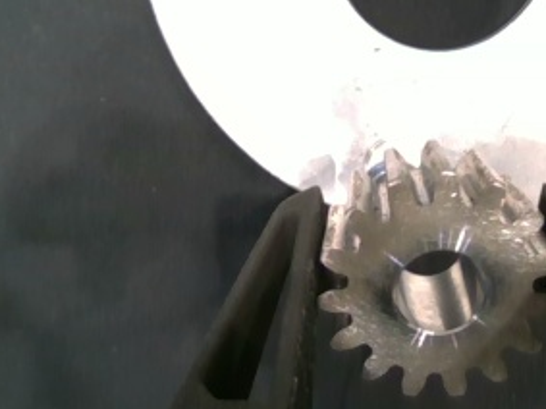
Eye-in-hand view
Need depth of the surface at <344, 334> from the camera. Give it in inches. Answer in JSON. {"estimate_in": 4.2}
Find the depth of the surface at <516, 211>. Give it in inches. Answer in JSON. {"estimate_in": 3.9}
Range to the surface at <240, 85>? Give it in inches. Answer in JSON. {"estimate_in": 6.2}
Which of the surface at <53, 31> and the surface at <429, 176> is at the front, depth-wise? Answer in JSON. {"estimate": "surface at <429, 176>"}
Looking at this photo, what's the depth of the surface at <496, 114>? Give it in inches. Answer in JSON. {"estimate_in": 5.7}
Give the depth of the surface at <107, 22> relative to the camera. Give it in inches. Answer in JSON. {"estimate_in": 6.5}
